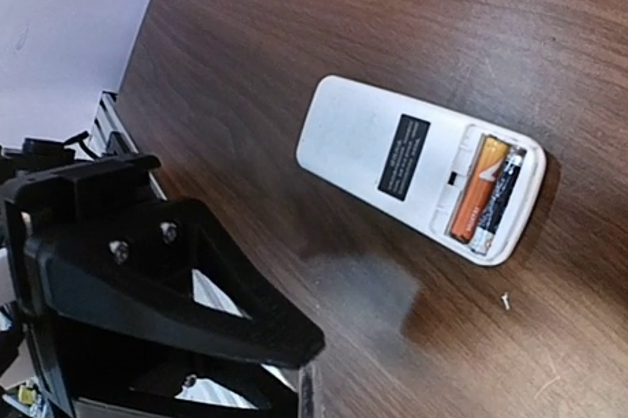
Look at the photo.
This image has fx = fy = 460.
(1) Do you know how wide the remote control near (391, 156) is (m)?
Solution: My estimate is 0.053 meters.
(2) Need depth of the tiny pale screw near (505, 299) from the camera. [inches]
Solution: Approximately 7.1 inches.
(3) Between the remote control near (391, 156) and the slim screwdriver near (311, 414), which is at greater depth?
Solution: The remote control lies farther out.
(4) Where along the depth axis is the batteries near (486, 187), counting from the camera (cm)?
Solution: Approximately 17.5 centimeters.
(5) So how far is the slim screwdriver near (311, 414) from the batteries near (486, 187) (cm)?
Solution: It comes to 11.5 centimeters.
